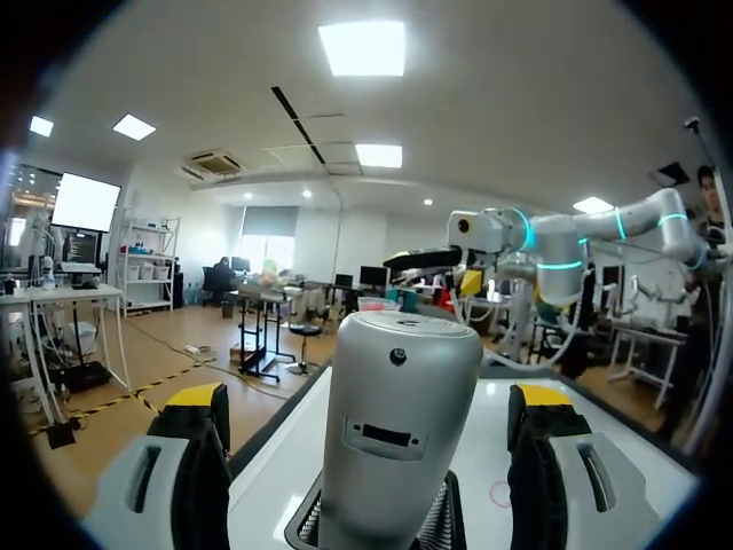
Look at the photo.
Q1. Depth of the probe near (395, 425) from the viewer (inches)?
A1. Around 2.2 inches.

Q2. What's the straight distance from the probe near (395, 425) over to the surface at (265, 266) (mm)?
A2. I'd say 2204 millimeters.

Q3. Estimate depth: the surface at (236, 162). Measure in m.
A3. I'd say 3.103 meters.

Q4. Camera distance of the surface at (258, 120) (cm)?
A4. Depth: 207.9 centimeters.

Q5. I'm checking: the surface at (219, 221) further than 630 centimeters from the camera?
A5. Nope.

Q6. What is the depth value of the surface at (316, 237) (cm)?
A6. It's about 473.2 centimeters away.

